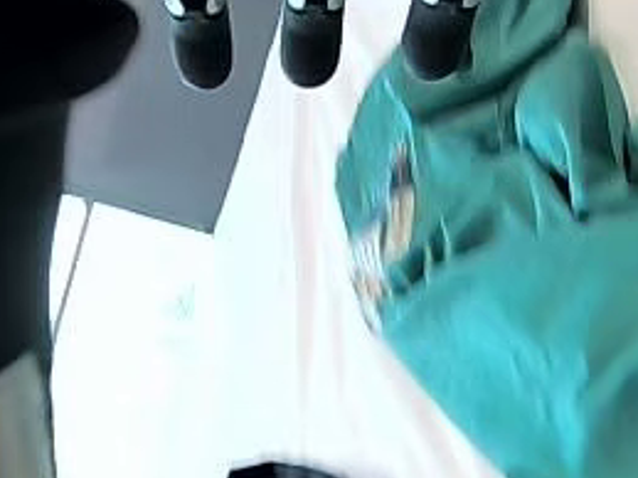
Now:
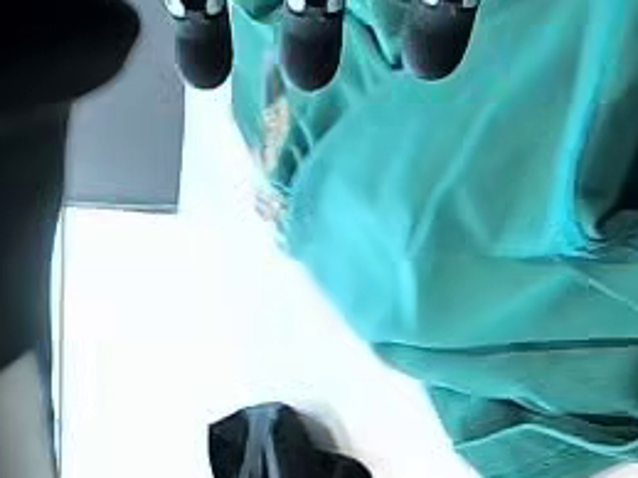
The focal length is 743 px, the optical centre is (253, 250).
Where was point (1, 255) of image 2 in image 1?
on the gripper
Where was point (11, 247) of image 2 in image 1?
on the gripper
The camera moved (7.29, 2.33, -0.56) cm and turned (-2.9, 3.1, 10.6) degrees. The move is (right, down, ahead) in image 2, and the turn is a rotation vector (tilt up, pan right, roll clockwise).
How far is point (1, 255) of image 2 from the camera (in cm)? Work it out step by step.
Match in image 1: it moves with the camera, so can't triangulate
Depth: about 7.3 cm
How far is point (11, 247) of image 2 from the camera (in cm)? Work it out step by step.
Match in image 1: it moves with the camera, so can't triangulate
Depth: about 7.3 cm
